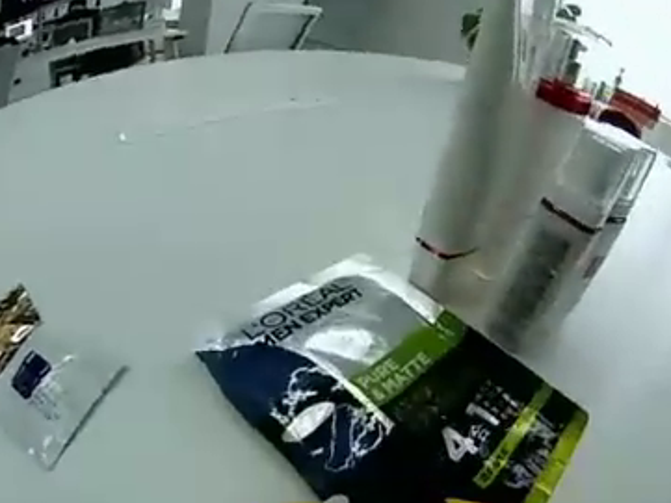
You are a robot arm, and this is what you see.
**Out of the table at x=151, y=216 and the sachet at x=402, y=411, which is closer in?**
The sachet.

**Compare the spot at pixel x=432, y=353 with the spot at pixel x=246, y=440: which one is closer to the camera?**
The spot at pixel x=246, y=440.

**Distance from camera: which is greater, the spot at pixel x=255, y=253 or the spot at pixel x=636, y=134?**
The spot at pixel x=636, y=134.

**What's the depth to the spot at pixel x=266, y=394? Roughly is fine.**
0.15m.

